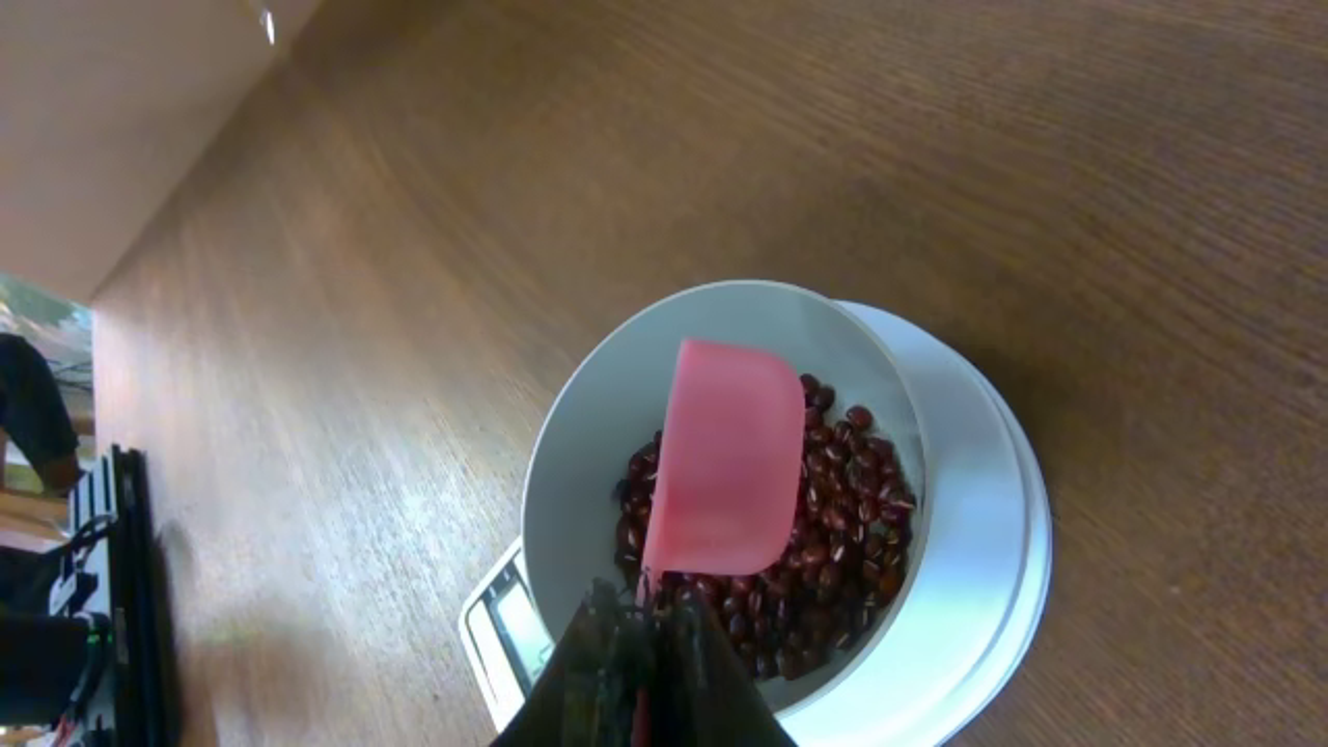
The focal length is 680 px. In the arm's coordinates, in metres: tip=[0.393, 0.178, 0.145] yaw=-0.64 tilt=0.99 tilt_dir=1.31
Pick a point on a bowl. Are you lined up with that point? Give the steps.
Bowl: at (777, 318)
Going straight down, the gripper lands at: (855, 660)
Offset right in the image ~ -0.005 m
Offset up in the image ~ 0.092 m
Image right, in the arm's axes = (cos(yaw), sin(yaw)) = (cos(-0.64), sin(-0.64)) = (0.802, -0.597)
Image up, in the arm's axes = (-sin(yaw), cos(yaw)) = (0.597, 0.802)
Move = offset right * image right + offset up * image up = -0.005 * (0.802, -0.597) + 0.092 * (0.597, 0.802) = (0.051, 0.077) m
Goal = tip + move = (0.393, 0.178) + (0.051, 0.077) = (0.444, 0.255) m
Length of the move = sqrt(0.051**2 + 0.077**2) = 0.092 m
Lined up (within 0.02 m)? 0.092 >= 0.02, so no
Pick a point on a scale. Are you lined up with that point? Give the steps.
Scale: at (934, 673)
Going straight down, the gripper lands at: (855, 660)
Offset right in the image ~ 0.018 m
Offset up in the image ~ -0.004 m
Image right, in the arm's axes = (cos(yaw), sin(yaw)) = (cos(-0.64), sin(-0.64)) = (0.802, -0.597)
Image up, in the arm's axes = (-sin(yaw), cos(yaw)) = (0.597, 0.802)
Move = offset right * image right + offset up * image up = 0.018 * (0.802, -0.597) + (-0.004) * (0.597, 0.802) = (0.012, -0.014) m
Goal = tip + move = (0.393, 0.178) + (0.012, -0.014) = (0.405, 0.164) m
Length of the move = sqrt(0.012**2 + (-0.014)**2) = 0.018 m
Lined up (within 0.02 m)? 0.018 < 0.02, so yes
